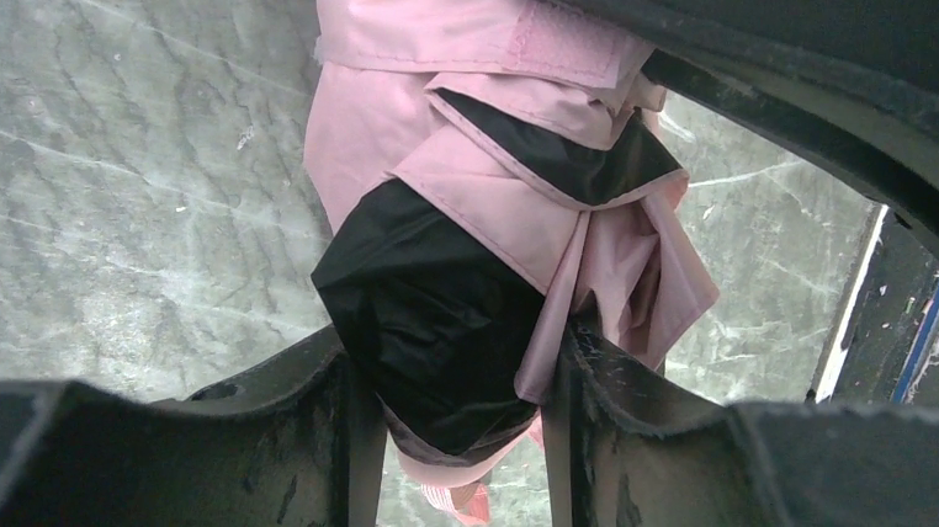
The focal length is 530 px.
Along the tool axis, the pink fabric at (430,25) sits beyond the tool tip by 5 mm.
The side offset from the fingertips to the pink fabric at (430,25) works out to 5 mm left.
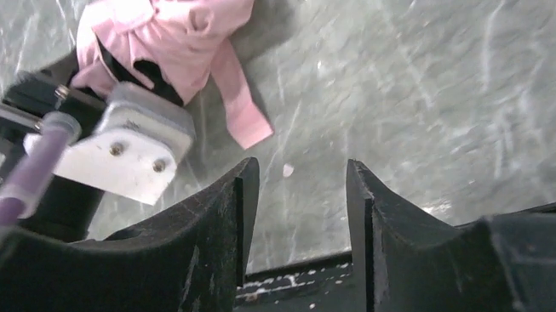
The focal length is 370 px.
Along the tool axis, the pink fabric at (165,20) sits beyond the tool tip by 115 mm.
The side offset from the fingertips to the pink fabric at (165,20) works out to 89 mm left.
